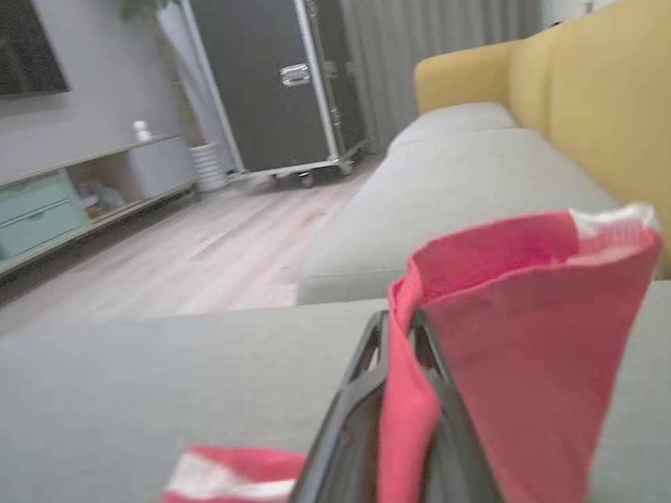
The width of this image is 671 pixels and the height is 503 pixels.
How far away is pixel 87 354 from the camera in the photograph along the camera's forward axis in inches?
17.34

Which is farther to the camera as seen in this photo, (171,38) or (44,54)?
(171,38)

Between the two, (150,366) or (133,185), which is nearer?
(150,366)

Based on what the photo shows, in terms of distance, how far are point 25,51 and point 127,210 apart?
3.162 ft

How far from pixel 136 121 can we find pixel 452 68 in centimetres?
230.4

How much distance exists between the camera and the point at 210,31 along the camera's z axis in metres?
2.557

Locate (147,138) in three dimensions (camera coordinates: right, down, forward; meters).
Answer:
(-1.312, -0.788, 3.016)

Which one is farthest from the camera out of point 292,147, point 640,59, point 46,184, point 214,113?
point 214,113

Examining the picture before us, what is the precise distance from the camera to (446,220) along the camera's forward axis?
0.627 m

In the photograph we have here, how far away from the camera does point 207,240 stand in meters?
2.176

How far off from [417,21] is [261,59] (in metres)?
1.424

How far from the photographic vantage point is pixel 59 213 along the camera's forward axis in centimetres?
219.3

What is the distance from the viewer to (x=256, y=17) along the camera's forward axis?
2453 mm

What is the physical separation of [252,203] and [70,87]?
4.048 ft

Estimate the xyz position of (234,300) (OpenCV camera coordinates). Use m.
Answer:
(-0.352, 0.177, 1.419)

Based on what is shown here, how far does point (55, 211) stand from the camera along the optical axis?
217.3 centimetres

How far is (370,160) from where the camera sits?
329.9 cm

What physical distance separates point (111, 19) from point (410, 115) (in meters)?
2.287

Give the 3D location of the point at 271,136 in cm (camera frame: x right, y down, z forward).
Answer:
(-40.7, -75.2, 272.8)

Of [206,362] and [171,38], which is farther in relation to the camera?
[171,38]

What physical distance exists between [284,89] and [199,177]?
3.411ft

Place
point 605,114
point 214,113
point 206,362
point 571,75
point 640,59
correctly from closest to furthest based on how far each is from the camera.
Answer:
point 206,362 → point 640,59 → point 605,114 → point 571,75 → point 214,113

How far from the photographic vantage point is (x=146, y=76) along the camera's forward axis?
3.289 m
